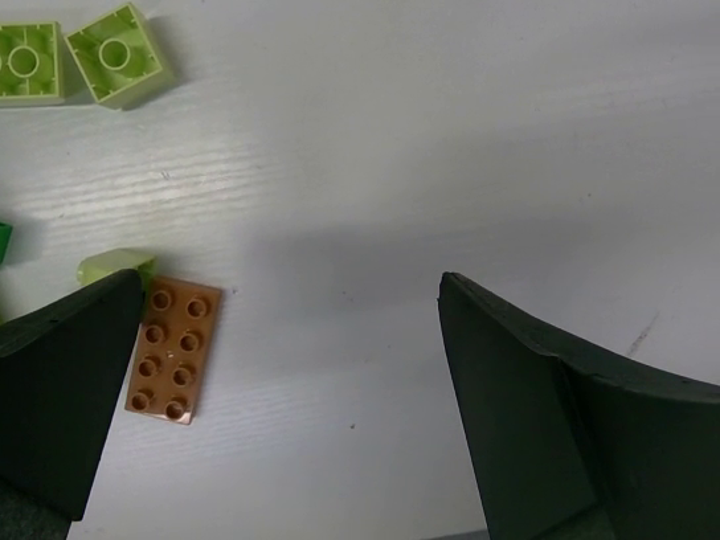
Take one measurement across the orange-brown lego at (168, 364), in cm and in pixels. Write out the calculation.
Actual size ~ 6.4 cm
Endpoints: (157, 416), (187, 282)
Size in the image = sqrt((187 - 157)**2 + (416 - 282)**2) = 137 px
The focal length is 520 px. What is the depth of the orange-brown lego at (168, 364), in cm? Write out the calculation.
Distance from the camera = focal length * actual size / size in the image = 520 * 6.4 / 137 = 24.3 cm
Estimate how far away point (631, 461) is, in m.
0.061
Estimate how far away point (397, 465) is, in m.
0.245
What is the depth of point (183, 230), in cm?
24.0
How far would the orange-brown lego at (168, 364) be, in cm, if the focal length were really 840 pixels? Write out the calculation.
Distance from the camera = focal length * actual size / size in the image = 840 * 6.4 / 137 = 39.2 cm
